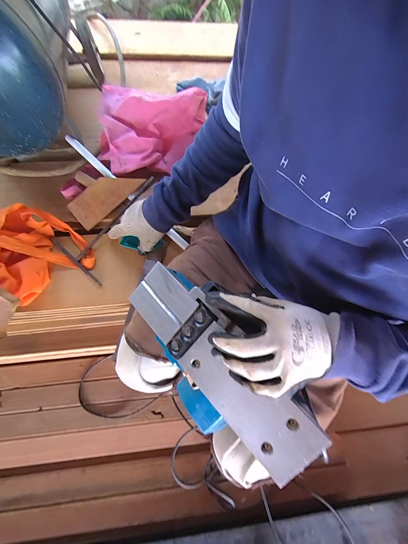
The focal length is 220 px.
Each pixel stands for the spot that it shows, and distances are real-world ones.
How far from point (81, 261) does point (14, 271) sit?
0.446ft

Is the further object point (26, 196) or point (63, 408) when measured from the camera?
point (63, 408)

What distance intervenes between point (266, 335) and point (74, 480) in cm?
84.2

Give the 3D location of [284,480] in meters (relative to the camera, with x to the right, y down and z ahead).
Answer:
(0.083, 0.214, 0.229)

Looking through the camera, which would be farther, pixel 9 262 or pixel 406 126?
pixel 9 262

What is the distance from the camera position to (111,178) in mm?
567

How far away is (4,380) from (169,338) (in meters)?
0.781

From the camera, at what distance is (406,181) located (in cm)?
15.7

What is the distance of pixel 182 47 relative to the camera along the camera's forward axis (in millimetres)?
845

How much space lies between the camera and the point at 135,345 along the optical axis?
1.187ft

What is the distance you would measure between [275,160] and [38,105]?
1.718ft

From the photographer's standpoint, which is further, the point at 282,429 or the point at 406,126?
the point at 282,429

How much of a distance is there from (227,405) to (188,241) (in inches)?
15.37

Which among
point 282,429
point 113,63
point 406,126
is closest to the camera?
point 406,126

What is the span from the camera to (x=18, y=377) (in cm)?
72.5

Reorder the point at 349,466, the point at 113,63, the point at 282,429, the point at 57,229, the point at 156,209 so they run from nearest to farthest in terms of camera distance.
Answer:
the point at 282,429
the point at 156,209
the point at 57,229
the point at 349,466
the point at 113,63

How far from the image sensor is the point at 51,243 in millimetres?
549

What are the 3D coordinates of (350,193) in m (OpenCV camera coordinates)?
(0.128, -0.069, 0.194)

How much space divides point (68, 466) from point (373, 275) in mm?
955

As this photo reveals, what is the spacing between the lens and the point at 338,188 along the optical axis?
0.659 feet

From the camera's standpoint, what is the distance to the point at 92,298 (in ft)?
1.730

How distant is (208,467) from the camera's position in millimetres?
676

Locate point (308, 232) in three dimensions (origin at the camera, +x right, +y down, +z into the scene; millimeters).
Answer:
(126, -48, 268)
